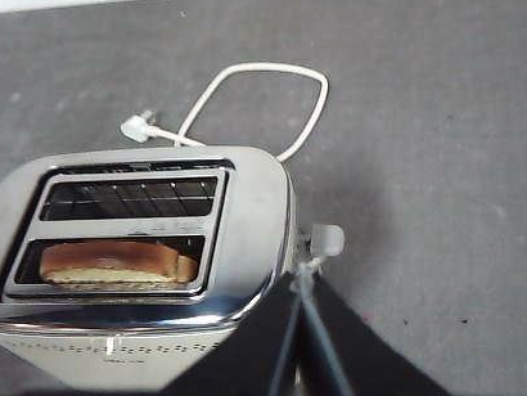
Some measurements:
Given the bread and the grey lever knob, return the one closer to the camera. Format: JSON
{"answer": "bread"}
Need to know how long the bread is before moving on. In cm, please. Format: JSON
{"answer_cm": 9.9}
